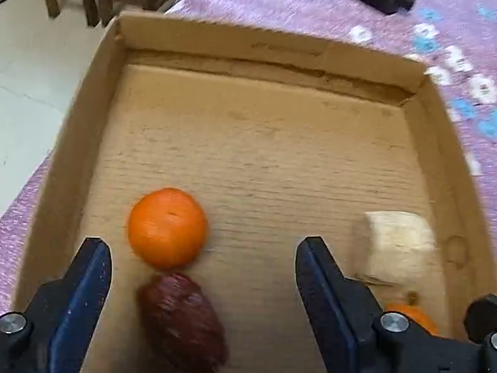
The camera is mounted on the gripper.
<question>Sorting the dark red date and the orange at (167, 228) by pixel row counted from the top, smallest first, which ends up first in the list: the dark red date or the orange at (167, 228)?</question>
<answer>the orange</answer>
<question>Starting at the dark red date in the picture, which direction, right or left, leads horizontally to the pale cylinder at (393, 246)?</question>
<answer>right</answer>
<question>If this shot were printed on clear film and looked at from the front, would the dark red date appear on the left or right of the pale cylinder at (393, 246)?</question>
<answer>left</answer>
